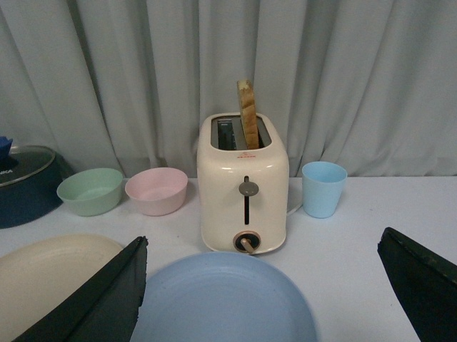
Would you say the toaster is wider than 3 inches? Yes or no? Answer: Yes.
Give me the range from the camera to the blue plate seen at (213, 296). Answer: About 14.5 inches.
how long is the thing, the toaster Answer: About 7.3 inches.
